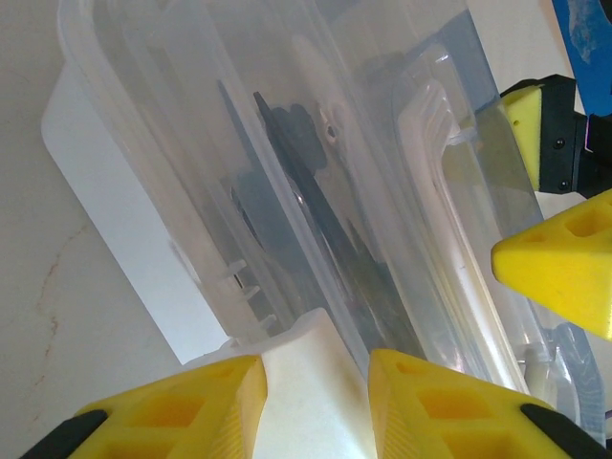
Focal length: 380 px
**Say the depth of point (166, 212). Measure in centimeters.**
10.0cm.

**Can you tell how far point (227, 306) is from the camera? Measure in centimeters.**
10.5cm.

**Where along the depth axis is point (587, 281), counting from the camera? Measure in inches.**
4.2in.

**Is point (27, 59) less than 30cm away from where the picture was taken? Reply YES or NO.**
YES.

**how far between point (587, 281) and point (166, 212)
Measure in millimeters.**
120mm.

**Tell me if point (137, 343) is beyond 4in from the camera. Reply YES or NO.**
YES.

